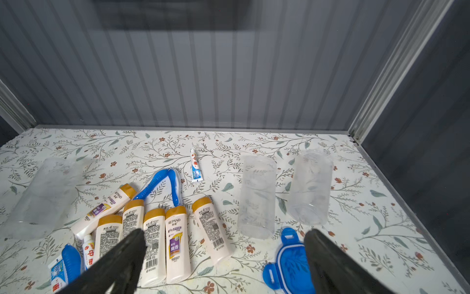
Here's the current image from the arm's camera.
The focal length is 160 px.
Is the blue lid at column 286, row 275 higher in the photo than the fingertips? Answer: No.
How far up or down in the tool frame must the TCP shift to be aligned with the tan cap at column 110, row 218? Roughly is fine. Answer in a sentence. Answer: The TCP, moving up or down in the gripper frame to center on the tan cap at column 110, row 218, needs to go 19 centimeters down.
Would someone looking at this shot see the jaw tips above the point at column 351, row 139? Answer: No.
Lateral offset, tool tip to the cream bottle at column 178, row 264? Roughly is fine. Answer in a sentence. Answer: It's 8 centimeters left.
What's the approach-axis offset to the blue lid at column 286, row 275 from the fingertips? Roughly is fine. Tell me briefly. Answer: 10 centimeters or so.
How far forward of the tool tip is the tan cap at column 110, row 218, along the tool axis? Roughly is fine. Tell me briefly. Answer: About 17 centimeters along the axis.
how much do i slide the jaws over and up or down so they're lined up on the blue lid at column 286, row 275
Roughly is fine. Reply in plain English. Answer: Needs 10 centimeters right and 23 centimeters down to point at the blue lid at column 286, row 275.
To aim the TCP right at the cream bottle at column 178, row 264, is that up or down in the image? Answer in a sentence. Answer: I'd say down.
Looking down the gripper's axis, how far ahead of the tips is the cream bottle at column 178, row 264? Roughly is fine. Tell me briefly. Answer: Close to 10 centimeters.
